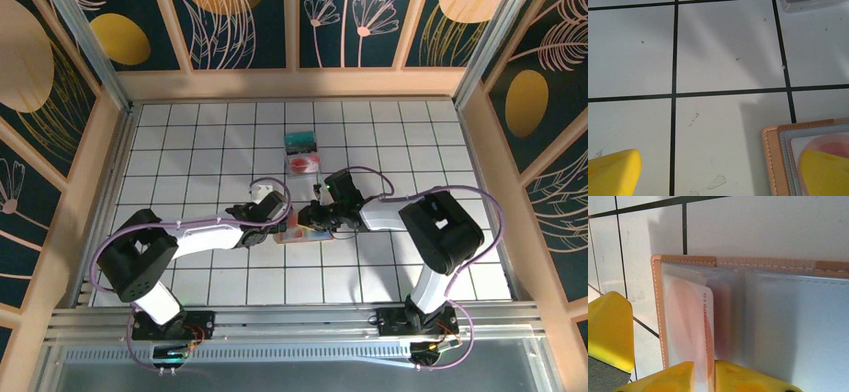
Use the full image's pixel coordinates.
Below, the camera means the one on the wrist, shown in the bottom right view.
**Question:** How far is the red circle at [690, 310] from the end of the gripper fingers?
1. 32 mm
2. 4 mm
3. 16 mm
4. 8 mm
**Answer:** 1

